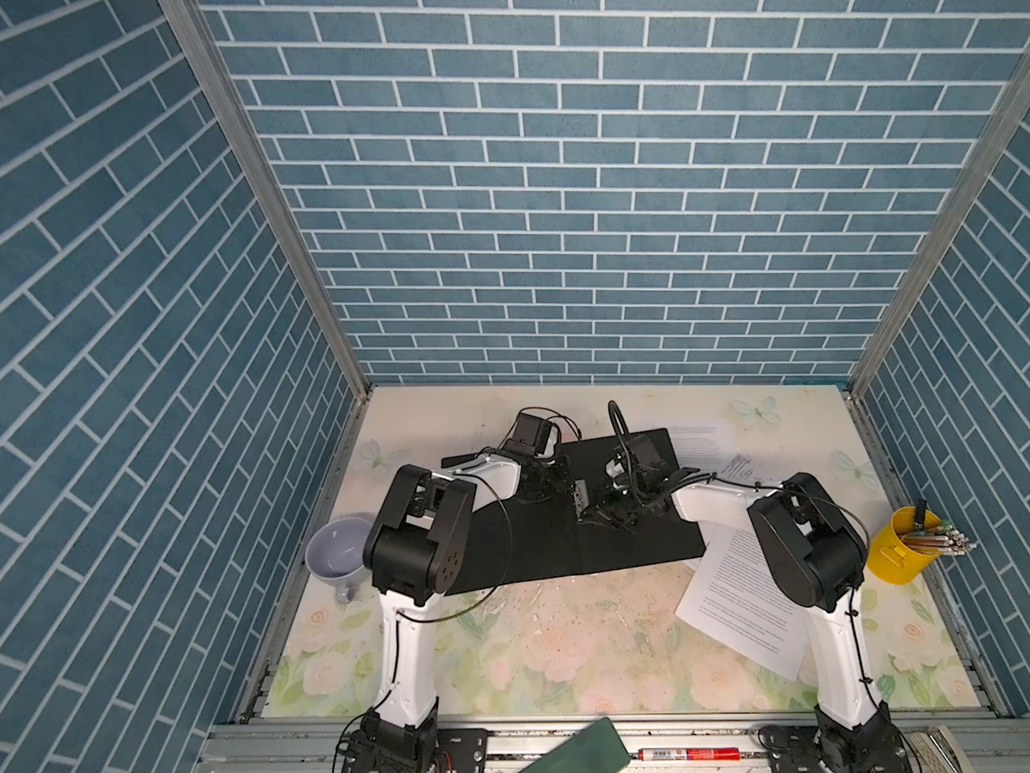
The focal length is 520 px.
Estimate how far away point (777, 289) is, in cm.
107.7
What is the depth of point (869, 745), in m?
0.642
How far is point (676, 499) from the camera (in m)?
0.753
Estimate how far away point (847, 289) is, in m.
1.080
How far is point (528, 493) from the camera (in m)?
0.919
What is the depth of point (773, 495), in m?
0.613
